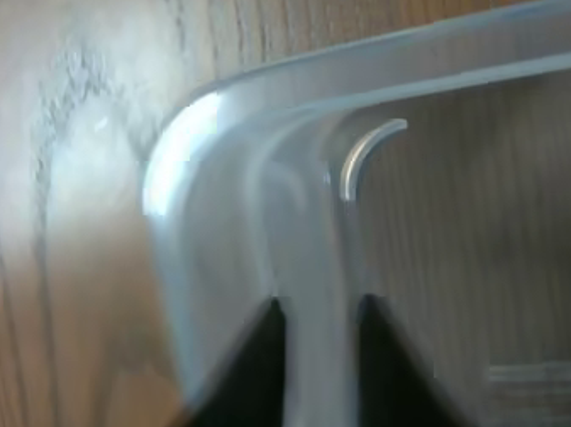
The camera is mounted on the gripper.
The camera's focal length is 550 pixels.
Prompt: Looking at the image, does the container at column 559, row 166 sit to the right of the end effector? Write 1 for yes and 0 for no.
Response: 1

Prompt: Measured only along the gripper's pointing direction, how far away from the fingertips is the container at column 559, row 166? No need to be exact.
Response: 8 centimeters

